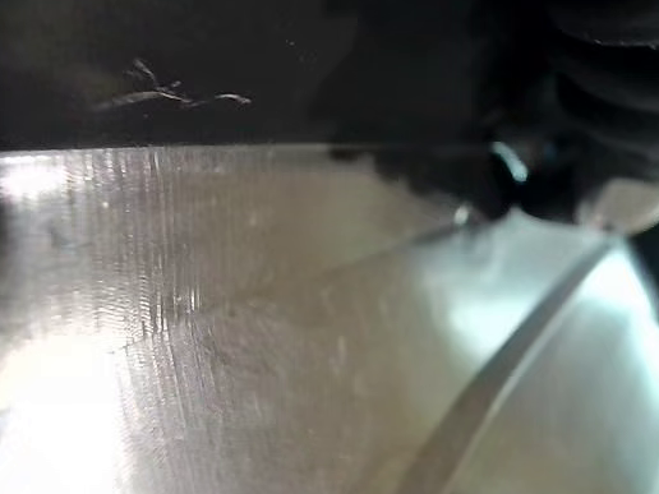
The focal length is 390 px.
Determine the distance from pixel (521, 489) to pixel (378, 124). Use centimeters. 8.3 cm
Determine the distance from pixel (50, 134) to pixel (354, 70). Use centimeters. 3.8 cm
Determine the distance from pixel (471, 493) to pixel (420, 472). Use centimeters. 1.7 cm
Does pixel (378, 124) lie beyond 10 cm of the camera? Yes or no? no
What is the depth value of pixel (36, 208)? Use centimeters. 3.8 cm
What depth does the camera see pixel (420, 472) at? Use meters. 0.067 m
